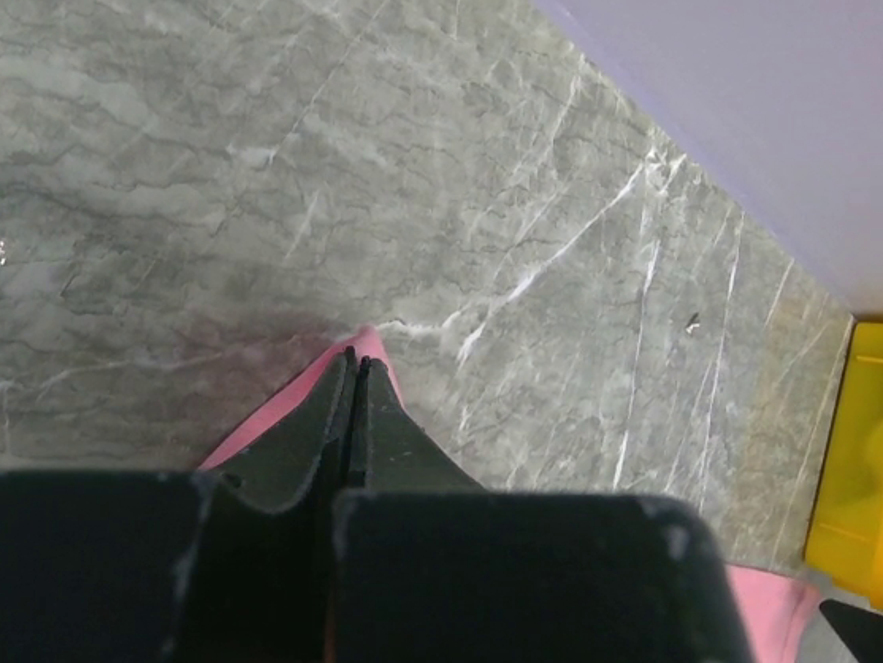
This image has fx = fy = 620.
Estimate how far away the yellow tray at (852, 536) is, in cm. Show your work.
True size ≈ 20.4 cm
Edges: (850, 348), (850, 590)
Size in the image = 590 - 348 = 242 px
Distance = focal length · true size / size in the image = 620 · 20.4 / 242 = 52.3 cm
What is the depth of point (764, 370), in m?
0.453
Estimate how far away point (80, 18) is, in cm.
17.1
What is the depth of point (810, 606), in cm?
55.0
